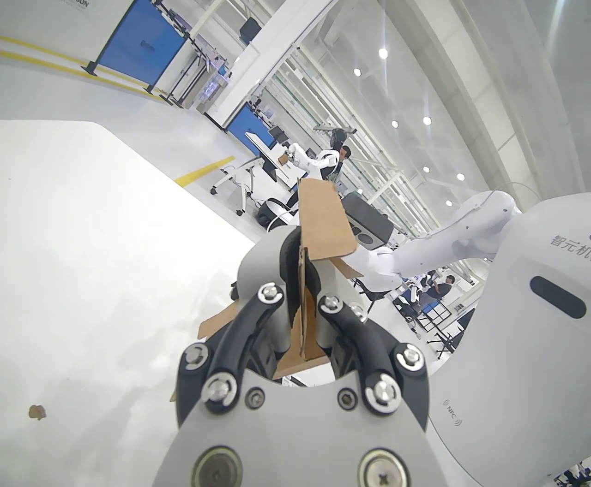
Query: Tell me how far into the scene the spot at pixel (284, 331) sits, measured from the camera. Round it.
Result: 4 in
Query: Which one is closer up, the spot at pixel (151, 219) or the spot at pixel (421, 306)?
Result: the spot at pixel (151, 219)
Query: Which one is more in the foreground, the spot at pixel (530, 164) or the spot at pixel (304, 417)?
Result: the spot at pixel (304, 417)
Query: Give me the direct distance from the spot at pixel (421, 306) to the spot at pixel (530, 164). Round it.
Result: 138 in
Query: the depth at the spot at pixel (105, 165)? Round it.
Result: 17 in
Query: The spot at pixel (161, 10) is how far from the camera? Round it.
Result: 95 in
